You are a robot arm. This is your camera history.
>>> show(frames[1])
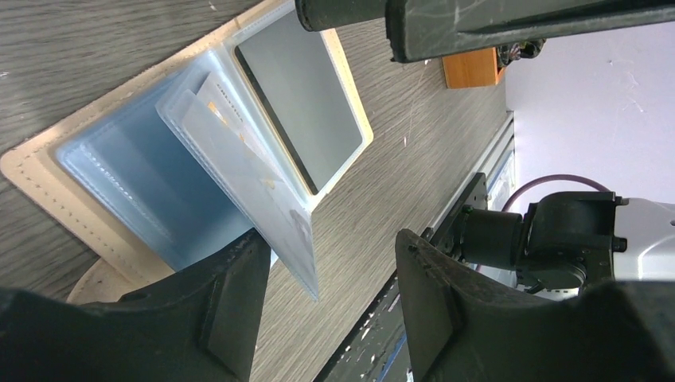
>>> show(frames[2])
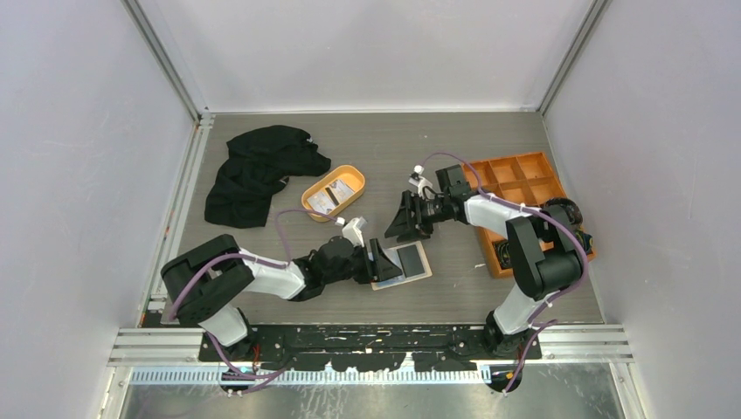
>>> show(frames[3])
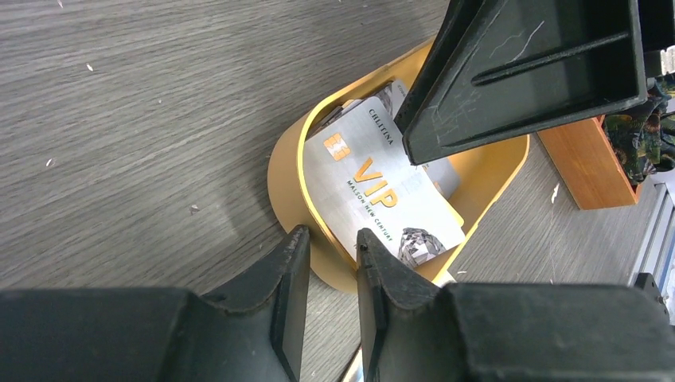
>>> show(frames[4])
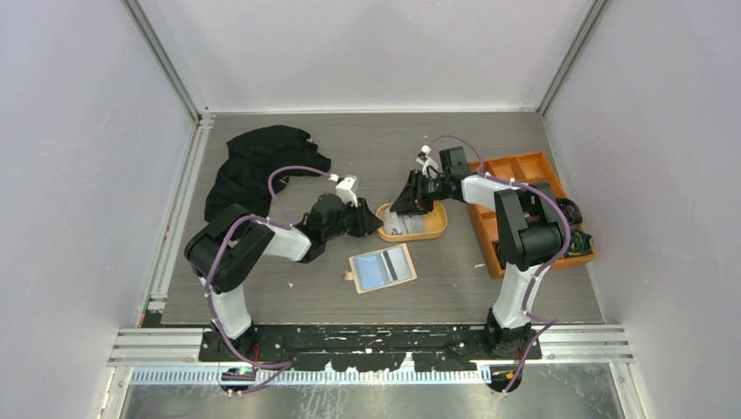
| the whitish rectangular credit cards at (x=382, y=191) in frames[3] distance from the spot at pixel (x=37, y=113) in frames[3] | 14cm |
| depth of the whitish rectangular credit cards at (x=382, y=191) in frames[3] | 16cm |
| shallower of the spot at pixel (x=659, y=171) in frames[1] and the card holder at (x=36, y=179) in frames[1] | the card holder at (x=36, y=179) in frames[1] |
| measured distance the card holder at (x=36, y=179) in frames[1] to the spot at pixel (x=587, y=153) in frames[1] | 68cm |
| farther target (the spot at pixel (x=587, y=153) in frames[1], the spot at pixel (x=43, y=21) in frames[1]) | the spot at pixel (x=587, y=153) in frames[1] |
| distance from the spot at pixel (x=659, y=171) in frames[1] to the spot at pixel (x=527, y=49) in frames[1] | 38cm |
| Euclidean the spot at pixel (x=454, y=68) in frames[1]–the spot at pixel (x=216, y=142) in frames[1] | 29cm |
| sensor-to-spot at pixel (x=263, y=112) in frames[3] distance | 18cm |
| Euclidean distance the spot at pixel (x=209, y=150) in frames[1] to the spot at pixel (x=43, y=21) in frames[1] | 6cm |
